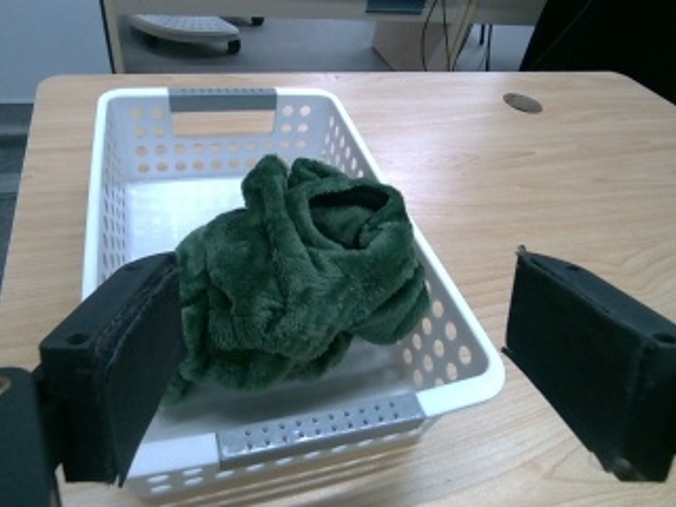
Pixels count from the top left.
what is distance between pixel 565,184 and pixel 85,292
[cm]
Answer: 44.1 centimeters
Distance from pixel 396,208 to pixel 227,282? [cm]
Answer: 9.1 centimeters
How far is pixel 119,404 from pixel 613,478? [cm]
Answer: 28.7 centimeters
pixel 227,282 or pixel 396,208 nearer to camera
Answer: Pixel 227,282
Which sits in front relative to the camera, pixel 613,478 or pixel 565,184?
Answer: Pixel 613,478
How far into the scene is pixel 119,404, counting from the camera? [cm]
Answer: 6.7 centimeters
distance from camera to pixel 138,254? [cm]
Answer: 30.2 centimeters
